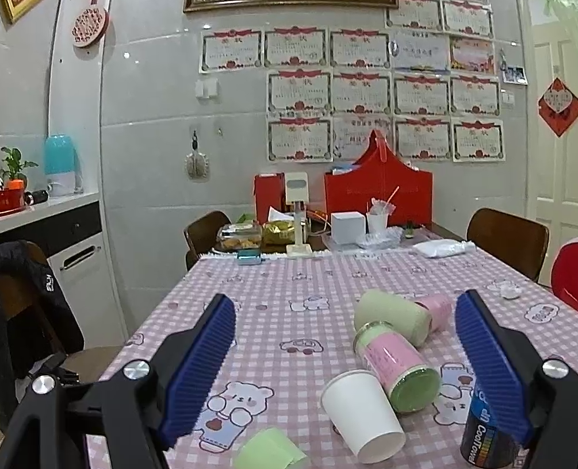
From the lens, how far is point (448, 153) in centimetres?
144.5

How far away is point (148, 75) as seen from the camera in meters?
1.43

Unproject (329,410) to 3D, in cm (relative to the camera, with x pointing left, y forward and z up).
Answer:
(-3.7, 34.6, -18.9)

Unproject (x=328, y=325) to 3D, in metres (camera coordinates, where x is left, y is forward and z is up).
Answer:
(-0.067, 0.612, -0.162)

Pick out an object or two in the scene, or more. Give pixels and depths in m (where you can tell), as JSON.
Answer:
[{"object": "pale green cup", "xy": [391, 320], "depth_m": 0.500}, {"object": "black jacket", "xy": [4, 320]}, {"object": "small green cup", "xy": [268, 458], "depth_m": 0.269}, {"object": "red stand", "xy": [377, 191]}, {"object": "pink-and-green cup", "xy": [398, 365], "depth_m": 0.374}, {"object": "white paper cup", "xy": [363, 406], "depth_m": 0.322}]

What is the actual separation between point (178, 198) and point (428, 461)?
1.46 m

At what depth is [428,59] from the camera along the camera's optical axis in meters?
1.35

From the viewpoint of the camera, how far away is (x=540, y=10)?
4.185 feet

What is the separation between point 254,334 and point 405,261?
497 millimetres

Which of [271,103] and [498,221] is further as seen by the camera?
[271,103]

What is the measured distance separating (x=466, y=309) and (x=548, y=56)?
2738mm

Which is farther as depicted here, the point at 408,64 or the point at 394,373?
the point at 408,64

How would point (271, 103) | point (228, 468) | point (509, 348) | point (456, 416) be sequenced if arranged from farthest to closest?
point (271, 103)
point (456, 416)
point (228, 468)
point (509, 348)

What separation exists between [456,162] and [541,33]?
5.104 feet

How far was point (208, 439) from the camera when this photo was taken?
351mm

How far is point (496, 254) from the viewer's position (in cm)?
102.3

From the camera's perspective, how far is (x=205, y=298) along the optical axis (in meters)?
0.75

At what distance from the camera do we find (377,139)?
128.7 centimetres
